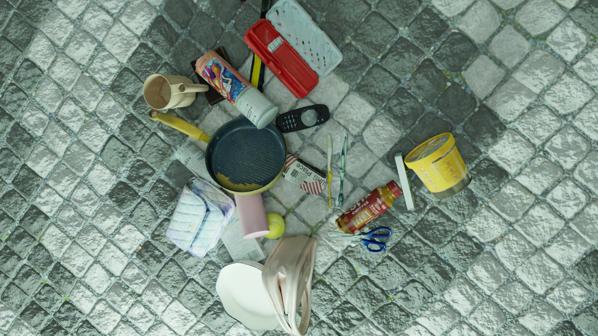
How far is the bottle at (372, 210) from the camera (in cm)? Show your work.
Edges: (339, 230), (398, 186)
Physical span across the line of sight ≈ 17.9 cm
Apparent span = √((398 - 339)² + (230 - 186)²) = 74 px
Focal length ≈ 430 px
Distance = focal length × physical span / apparent span = 430 × 17.9 / 74 = 104.0 cm
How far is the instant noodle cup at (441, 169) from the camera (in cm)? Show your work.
Edges: (424, 141), (454, 194)
Physical span across the line of sight ≈ 13.8 cm
Apparent span = √((454 - 424)² + (194 - 141)²) = 61 px
Distance = focal length × physical span / apparent span = 430 × 13.8 / 61 = 97.3 cm
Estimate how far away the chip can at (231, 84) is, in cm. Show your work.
Edges: (201, 56), (271, 121)
Physical span across the line of sight ≈ 22.8 cm
Apparent span = √((271 - 201)² + (121 - 56)²) = 96 px
Distance = focal length × physical span / apparent span = 430 × 22.8 / 96 = 102.1 cm
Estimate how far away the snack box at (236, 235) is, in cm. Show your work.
Edges: (234, 210), (265, 257)
Physical span across the line of sight ≈ 14.9 cm
Apparent span = √((265 - 234)² + (257 - 210)²) = 56 px
Distance = focal length × physical span / apparent span = 430 × 14.9 / 56 = 114.4 cm
